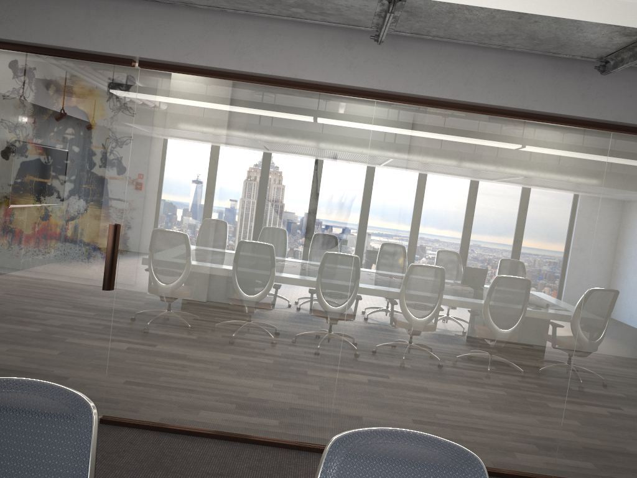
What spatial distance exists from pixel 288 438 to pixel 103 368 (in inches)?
52.8

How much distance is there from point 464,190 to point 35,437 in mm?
2956

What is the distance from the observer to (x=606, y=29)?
2.59 meters

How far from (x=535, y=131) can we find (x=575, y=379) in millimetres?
1682

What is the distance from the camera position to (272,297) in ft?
12.1

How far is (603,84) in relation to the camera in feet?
11.3

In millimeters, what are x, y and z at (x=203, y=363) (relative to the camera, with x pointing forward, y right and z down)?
(3732, -776, 844)

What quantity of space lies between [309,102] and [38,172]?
1.85 metres

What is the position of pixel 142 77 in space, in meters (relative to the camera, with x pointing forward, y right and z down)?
(3.60, -1.15, -1.05)

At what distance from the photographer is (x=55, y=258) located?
3.69 meters

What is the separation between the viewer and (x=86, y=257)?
3.69m

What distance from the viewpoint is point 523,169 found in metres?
3.62

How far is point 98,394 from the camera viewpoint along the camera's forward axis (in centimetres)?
375

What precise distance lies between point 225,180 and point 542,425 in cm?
270

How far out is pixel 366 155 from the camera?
11.9 ft

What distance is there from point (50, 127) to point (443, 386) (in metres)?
3.13

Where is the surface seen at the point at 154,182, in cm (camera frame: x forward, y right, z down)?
(365, -108, -37)

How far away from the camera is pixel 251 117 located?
11.8ft
